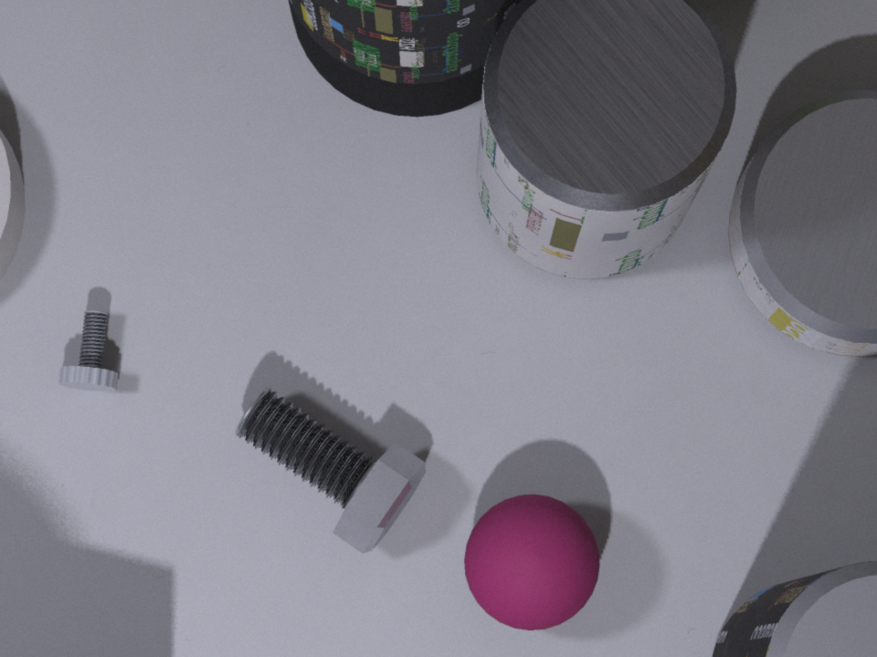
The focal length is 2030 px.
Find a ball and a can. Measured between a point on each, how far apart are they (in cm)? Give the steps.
Ball: at (532, 562), depth ≈ 63.0 cm
Can: at (600, 129), depth ≈ 58.5 cm
Difference in the image plane ≈ 13.2 cm
Depth difference = 63.0 - 58.5 = 4.5 cm
Total distance = √(difference in the image plane² + depth difference²) = √(13.2² + 4.5²) = 13.9 cm
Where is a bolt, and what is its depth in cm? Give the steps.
Position in the image: (335, 468)
Edge pixels: (247, 408), (400, 512)
Span in pixels = √((400 - 247)² + (512 - 408)²) = 185 px
Actual span ≈ 6.0 cm
Distance = focal length · actual span / span in pixels = 2030 · 6.0 / 185 = 65.8 cm
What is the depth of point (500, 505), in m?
0.65
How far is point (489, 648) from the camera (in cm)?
66.9
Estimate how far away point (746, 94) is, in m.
0.70
